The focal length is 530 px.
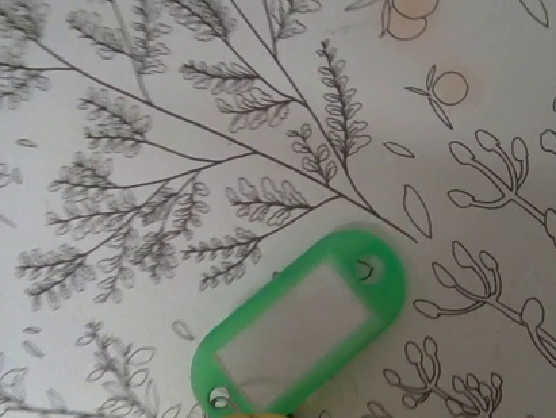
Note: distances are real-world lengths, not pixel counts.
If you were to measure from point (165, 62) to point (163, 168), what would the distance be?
0.024 m

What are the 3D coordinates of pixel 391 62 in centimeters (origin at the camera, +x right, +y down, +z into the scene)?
(2.3, -3.0, 11.3)

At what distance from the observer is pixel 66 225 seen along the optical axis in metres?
0.121

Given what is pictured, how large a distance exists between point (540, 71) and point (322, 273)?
5.9cm

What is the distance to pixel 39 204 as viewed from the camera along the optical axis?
0.122m

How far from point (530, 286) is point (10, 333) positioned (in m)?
0.116

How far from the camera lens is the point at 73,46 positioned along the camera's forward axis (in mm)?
124

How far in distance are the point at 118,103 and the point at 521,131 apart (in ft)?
0.283

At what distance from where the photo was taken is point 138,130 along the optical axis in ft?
0.393

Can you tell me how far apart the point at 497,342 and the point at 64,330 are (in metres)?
0.094

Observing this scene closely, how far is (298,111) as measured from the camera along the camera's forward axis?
0.377 feet

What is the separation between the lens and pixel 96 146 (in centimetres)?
12.1

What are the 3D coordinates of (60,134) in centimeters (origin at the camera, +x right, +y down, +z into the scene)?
(-5.1, -1.8, 12.3)

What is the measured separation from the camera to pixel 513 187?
10.7cm

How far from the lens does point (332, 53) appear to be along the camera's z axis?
11.5 centimetres

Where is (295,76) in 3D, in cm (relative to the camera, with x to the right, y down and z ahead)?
(0.4, -2.8, 11.5)

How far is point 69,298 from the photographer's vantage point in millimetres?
119

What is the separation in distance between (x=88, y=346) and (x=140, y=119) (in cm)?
5.3
